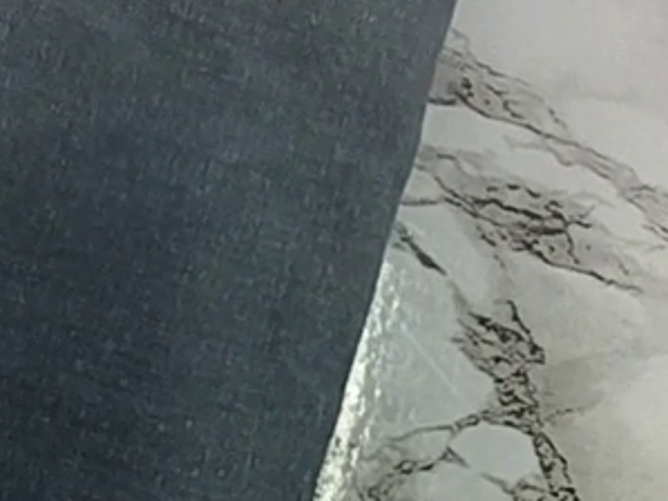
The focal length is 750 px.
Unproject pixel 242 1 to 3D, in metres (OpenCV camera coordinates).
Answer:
(-0.015, -0.041, 0.120)

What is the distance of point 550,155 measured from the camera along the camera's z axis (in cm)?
15.1

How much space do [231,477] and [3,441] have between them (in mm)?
33

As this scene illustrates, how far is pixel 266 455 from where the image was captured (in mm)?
107

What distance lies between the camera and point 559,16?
160 millimetres

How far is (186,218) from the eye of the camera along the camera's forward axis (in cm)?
11.2

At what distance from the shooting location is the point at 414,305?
5.42 inches

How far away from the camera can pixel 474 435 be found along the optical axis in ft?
0.440

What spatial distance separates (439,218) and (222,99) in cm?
4.8

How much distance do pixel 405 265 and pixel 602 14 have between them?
0.080 meters

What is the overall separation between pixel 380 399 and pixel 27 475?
0.063 metres

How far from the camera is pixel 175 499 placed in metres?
0.100

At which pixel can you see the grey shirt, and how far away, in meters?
(12, 314), 0.100 meters

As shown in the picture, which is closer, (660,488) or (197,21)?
(197,21)

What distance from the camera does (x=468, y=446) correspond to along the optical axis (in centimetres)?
13.3

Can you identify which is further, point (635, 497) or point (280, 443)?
point (635, 497)

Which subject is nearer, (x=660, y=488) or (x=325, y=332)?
(x=325, y=332)

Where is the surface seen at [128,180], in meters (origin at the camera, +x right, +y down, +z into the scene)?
(-0.031, -0.011, 0.111)
